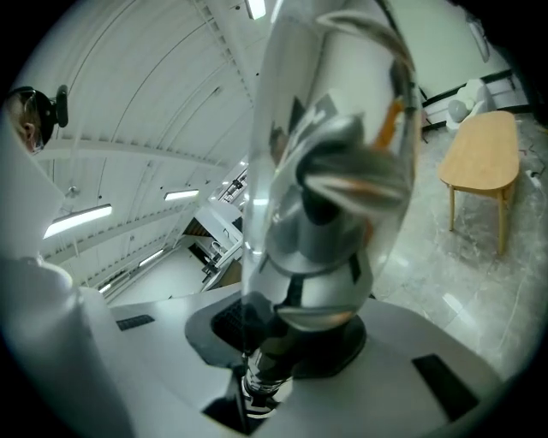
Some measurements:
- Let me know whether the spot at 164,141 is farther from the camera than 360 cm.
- No
